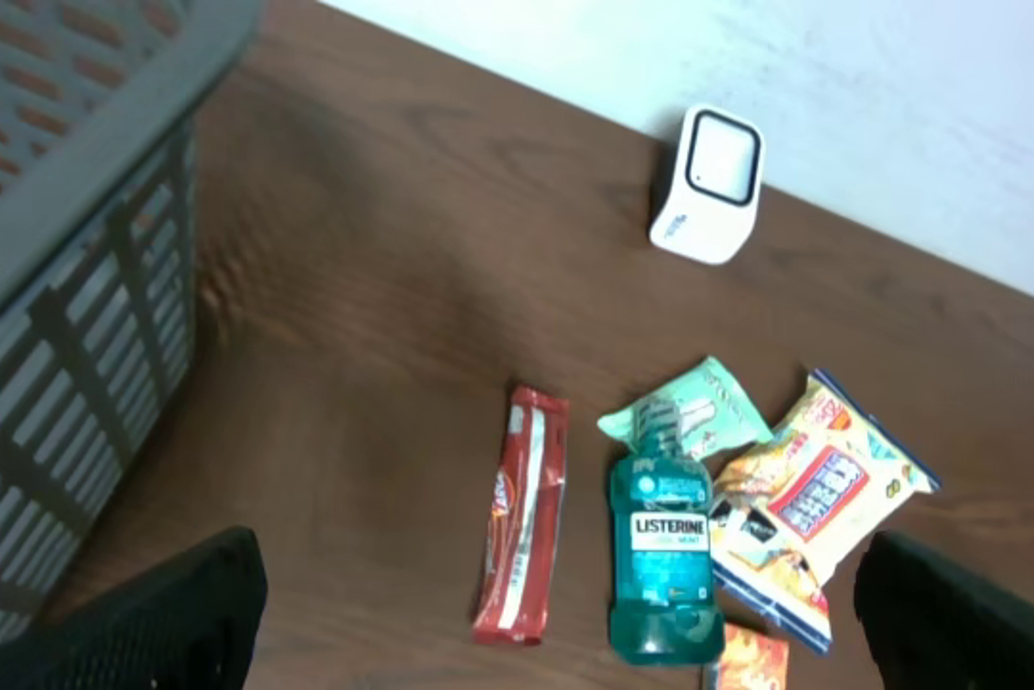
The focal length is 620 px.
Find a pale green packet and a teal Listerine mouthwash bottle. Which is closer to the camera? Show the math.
Pale green packet: at (696, 420), depth ≈ 48.3 cm
Teal Listerine mouthwash bottle: at (665, 620), depth ≈ 39.9 cm
Compare the depths: 39.9 < 48.3
Answer: teal Listerine mouthwash bottle
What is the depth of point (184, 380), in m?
0.398
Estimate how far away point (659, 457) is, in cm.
44.5
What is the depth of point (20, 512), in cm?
21.7
